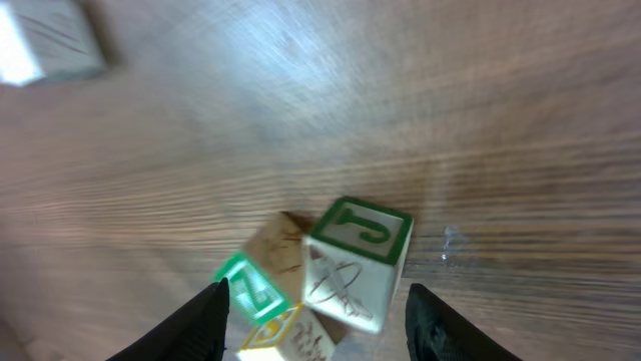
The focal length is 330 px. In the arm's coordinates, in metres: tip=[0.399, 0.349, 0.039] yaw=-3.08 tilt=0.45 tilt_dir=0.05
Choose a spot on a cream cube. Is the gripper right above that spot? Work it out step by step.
Cream cube: pixel (357, 241)
Where the gripper would land: (335, 270)
Gap right in the image ≈ 0.004 m
Gap up in the image ≈ 0.008 m
Image right, in the arm's axes = (cos(yaw), sin(yaw)) = (cos(-3.08), sin(-3.08)) = (-0.998, -0.062)
Image up, in the arm's axes = (-sin(yaw), cos(yaw)) = (0.062, -0.998)
Move = gap right * image right + gap up * image up = 0.004 * (-0.998, -0.062) + 0.008 * (0.062, -0.998) = (-0.003, -0.008) m
Goal = tip + move = (0.399, 0.349) + (-0.003, -0.008) = (0.396, 0.341) m
Length of the move = sqrt((-0.003)^2 + (-0.008)^2) = 0.009 m
Lined up (within 0.02 m)? 0.009 < 0.02, so yes
